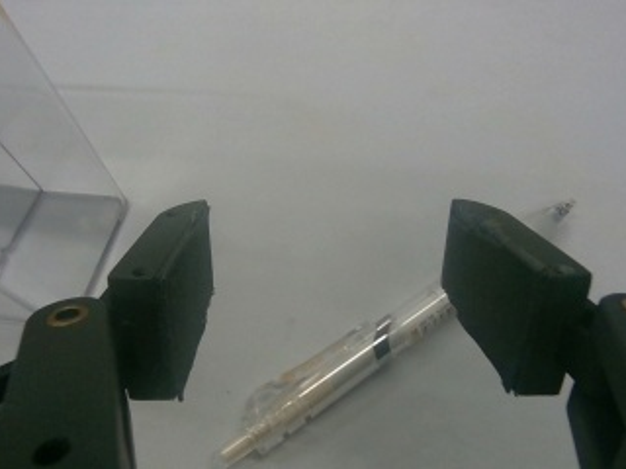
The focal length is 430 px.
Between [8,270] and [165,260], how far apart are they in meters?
0.130

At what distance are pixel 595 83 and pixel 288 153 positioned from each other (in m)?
0.152

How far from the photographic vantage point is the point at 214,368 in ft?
0.457

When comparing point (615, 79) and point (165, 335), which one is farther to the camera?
point (615, 79)

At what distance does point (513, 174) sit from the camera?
0.179 m

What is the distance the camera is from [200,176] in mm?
185

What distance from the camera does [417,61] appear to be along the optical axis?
0.222 metres

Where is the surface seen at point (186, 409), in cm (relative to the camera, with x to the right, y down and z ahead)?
(-4.0, 5.5, 13.2)

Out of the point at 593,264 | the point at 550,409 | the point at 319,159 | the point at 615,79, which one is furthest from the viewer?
the point at 615,79

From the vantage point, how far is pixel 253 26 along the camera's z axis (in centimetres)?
24.8

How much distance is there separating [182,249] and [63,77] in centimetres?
20.9

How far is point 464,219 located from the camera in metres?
0.092

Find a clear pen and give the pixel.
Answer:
[345,362]

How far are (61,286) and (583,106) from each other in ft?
0.780

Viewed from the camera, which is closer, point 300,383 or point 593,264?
point 300,383

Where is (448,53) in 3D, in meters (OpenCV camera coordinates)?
(0.071, -0.095, 0.225)

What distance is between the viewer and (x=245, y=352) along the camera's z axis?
142 mm

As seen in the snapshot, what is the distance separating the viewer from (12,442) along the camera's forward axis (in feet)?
0.149
